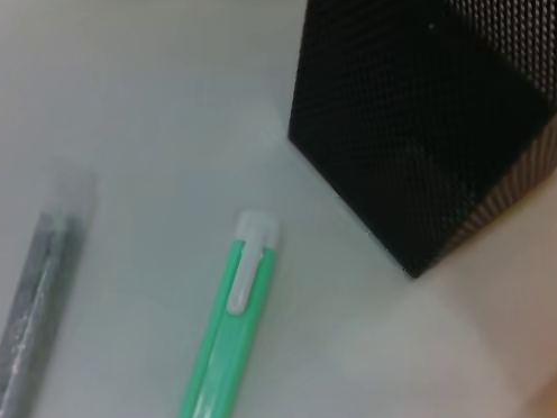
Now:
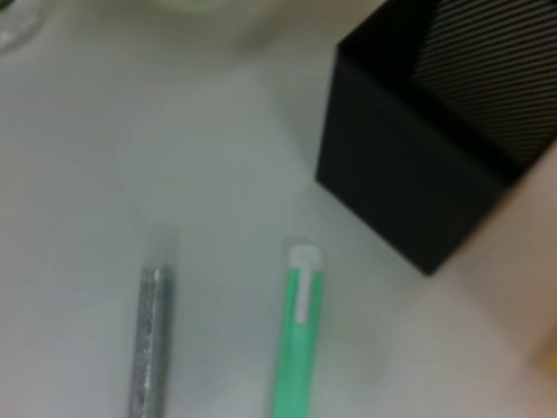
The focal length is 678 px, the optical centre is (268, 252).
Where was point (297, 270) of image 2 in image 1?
[242, 242]
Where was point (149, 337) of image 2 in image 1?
[31, 305]
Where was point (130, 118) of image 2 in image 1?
[64, 32]
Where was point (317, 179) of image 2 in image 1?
[289, 138]
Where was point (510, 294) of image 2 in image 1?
[515, 316]
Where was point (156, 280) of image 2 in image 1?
[55, 231]
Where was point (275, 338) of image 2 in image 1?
[200, 329]
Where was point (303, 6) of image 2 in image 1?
out of view
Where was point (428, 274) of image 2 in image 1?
[412, 276]
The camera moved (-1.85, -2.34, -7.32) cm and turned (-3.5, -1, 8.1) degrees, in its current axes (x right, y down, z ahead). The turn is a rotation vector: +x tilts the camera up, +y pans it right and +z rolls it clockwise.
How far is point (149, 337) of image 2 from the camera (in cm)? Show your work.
Match in image 1: (31, 305)
Lens distortion: small
With the camera's turn undone = (31, 305) rotated by (3.5, 1, -8.1) degrees = (52, 295)
Shift in x = 52 - 149 = -97 px
Pixels from centre = 52 - 268 = -216 px
Depth = (focal length * move right - pixels from centre * move ahead) / shift = (678 * (-1.85) - (-216) * (-7.32)) / (-97) = (-1254.3 - 1581.12) / (-97) = -2835.42 / (-97) = 29.2 cm
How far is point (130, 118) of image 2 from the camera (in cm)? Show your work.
Match in image 1: (64, 32)
Lens distortion: small
With the camera's turn undone = (64, 32) rotated by (3.5, 1, -8.1) degrees = (40, 18)
Shift in y = 18 - 118 = -100 px
Pixels from centre = 18 - 252 = -234 px
Depth = (focal length * move down - pixels from centre * move ahead) / shift = (678 * (-2.34) - (-234) * (-7.32)) / (-100) = (-1586.52 - 1712.88) / (-100) = -3299.4 / (-100) = 33.0 cm
